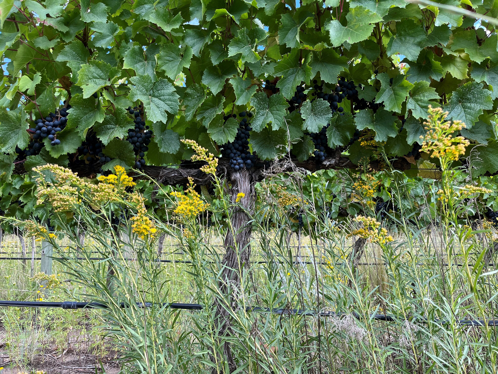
Prompt: How far is the spot at pixel column 238, row 3 located from the green grape leaf at column 353, row 26? I need it in m.
Response: About 0.29 m.

Prompt: Next, the distance between the spot at pixel column 215, row 107 and the bunch of dark purple grape at column 139, row 135. I need it in m.
Response: About 0.22 m.

Prompt: How far off is the green grape leaf at column 353, row 26 from whoever took this picture? I need it in m.
Response: About 1.13 m.

Prompt: What is the distance between the spot at pixel column 306, row 139 and the spot at pixel column 254, row 143, measured point to point? I need it in m.
Response: About 0.15 m.

